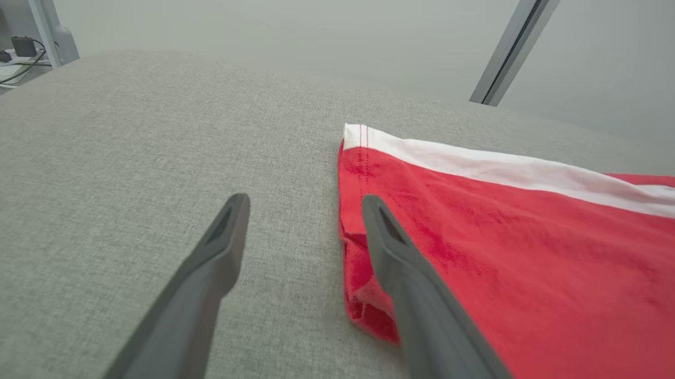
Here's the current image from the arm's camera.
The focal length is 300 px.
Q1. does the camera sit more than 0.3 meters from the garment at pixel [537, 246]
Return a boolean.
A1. False

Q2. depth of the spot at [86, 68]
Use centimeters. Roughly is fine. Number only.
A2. 29

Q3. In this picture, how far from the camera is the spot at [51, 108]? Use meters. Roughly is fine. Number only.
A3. 0.22

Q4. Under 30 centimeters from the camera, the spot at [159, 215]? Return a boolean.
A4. True

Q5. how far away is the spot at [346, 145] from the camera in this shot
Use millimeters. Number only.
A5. 221

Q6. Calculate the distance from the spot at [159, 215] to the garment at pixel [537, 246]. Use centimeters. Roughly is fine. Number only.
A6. 22

